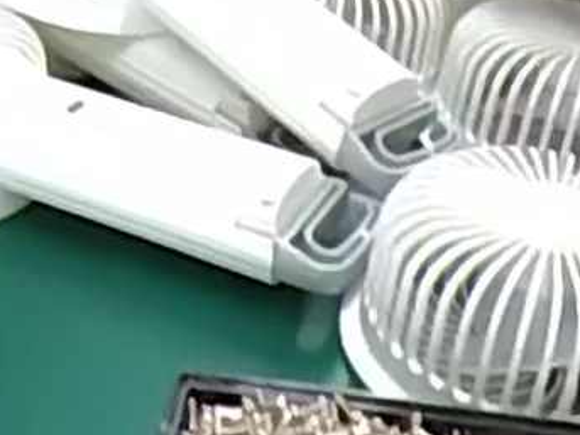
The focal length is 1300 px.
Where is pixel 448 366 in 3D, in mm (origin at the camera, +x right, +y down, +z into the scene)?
(36, 33, 295)

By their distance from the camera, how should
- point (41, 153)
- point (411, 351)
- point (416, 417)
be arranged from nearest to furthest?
point (416, 417), point (411, 351), point (41, 153)

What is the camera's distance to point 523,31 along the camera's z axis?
0.394 meters

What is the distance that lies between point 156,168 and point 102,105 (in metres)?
0.027

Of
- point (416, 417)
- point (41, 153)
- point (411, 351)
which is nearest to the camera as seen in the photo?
point (416, 417)

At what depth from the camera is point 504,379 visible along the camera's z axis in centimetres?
29.1

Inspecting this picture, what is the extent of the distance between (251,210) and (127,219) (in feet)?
0.110

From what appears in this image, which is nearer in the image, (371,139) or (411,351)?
(411,351)

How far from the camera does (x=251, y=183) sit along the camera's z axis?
1.087 feet

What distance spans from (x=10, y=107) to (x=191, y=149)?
0.049 metres

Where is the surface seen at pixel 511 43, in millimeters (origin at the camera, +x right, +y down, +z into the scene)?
(67, -52, 388)

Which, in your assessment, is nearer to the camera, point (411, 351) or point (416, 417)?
point (416, 417)

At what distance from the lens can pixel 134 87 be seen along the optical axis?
393 millimetres

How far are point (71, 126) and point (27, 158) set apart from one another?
1.4 cm

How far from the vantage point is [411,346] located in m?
0.302

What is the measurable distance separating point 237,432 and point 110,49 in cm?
16.9

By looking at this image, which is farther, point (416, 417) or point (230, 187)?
point (230, 187)

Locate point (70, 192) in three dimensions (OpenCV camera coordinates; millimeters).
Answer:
(-57, -7, 334)

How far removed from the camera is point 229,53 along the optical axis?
0.360m

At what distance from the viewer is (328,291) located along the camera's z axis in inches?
12.61

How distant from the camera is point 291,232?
32.1 centimetres

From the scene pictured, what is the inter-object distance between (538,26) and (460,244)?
11.8cm

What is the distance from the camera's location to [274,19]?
1.198 feet
